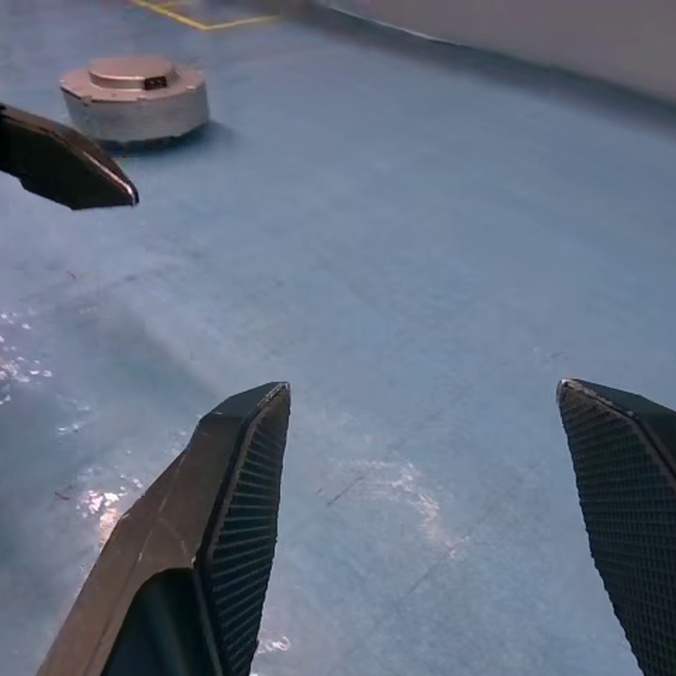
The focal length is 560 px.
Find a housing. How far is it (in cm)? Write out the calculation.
Pixel: (140, 121)
Endpoints: (67, 106), (206, 90)
Size in the image = sqrt((206 - 67)**2 + (106 - 90)**2) = 140 px
Real size ~ 10.3 cm
Distance = focal length * real size / size in the image = 560 * 10.3 / 140 = 41.2 cm
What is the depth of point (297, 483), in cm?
21.3
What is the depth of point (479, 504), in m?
0.206
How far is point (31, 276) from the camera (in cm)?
31.3
